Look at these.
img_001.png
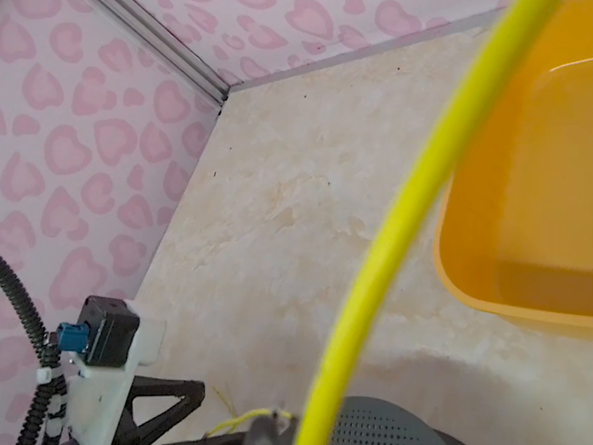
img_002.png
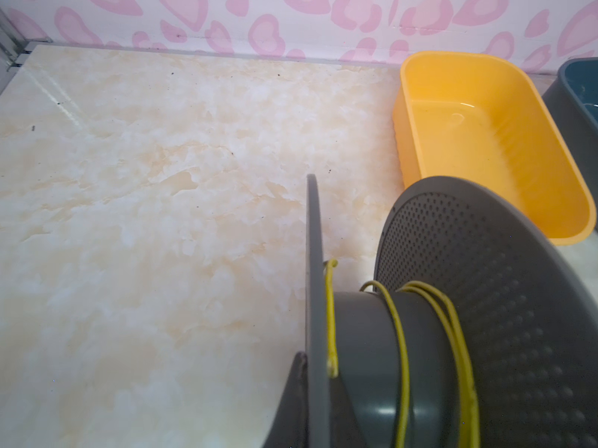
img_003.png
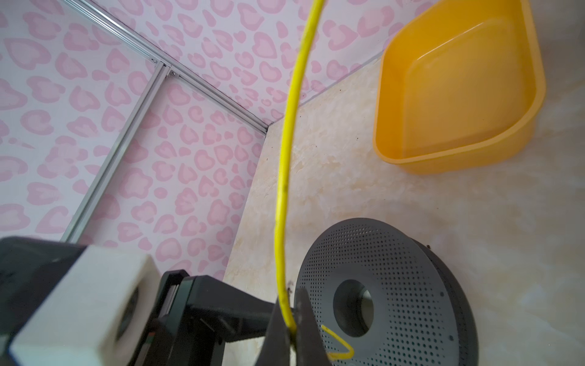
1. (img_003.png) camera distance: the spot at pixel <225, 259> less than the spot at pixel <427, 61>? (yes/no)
no
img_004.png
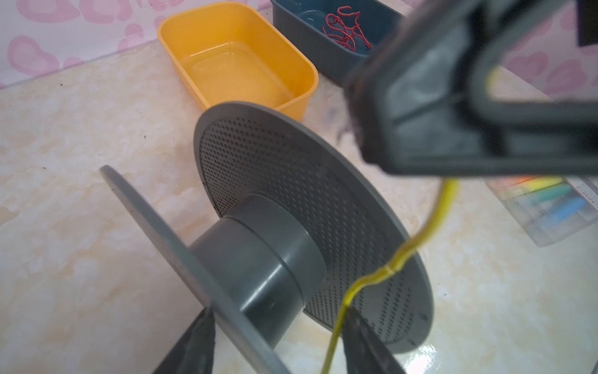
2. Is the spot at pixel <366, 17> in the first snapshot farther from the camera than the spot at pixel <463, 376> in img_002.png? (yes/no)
yes
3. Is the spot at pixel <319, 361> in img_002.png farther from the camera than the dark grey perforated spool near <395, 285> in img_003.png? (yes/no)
no
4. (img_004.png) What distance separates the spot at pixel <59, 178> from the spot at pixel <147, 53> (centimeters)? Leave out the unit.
25.2
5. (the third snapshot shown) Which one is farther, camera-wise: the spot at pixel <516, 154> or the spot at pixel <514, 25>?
spot at pixel <514, 25>
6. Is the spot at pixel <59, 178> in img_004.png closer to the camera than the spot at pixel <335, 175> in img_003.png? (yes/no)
yes
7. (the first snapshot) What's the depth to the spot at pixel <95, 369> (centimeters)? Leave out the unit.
32.9
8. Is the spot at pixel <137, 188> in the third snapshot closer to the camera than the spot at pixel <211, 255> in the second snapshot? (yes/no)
no
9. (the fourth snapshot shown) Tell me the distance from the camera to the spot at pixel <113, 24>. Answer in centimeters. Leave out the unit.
38.3
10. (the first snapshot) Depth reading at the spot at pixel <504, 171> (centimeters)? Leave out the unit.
45.0
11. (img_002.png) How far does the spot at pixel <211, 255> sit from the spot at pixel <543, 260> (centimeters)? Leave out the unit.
25.8
